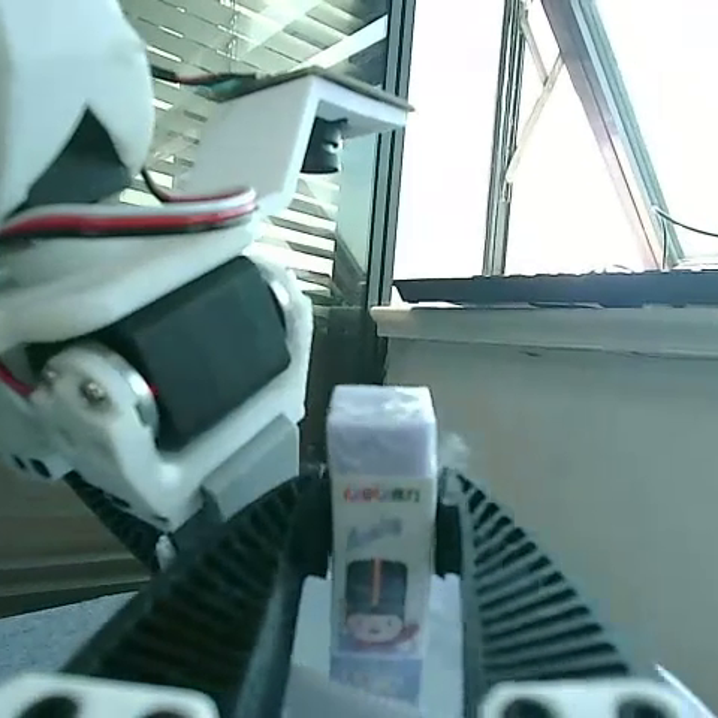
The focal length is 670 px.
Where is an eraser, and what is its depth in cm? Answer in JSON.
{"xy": [379, 546], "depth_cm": 11.9}
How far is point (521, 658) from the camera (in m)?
0.082
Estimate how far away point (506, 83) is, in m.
0.934
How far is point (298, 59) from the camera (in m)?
0.802
